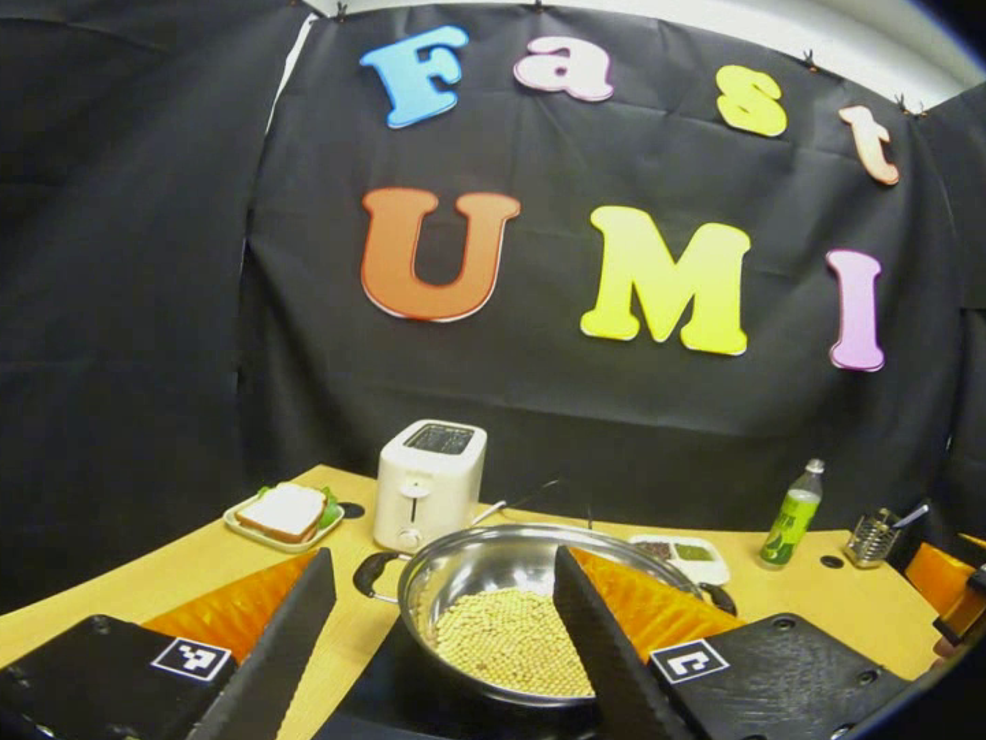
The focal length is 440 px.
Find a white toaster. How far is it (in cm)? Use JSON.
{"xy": [434, 454], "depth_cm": 53.6}
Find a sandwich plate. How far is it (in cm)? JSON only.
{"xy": [330, 509], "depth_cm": 56.6}
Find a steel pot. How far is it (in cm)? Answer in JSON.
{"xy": [488, 557], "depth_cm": 38.6}
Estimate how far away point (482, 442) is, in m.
0.614
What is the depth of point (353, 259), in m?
0.829
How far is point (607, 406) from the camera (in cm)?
75.6
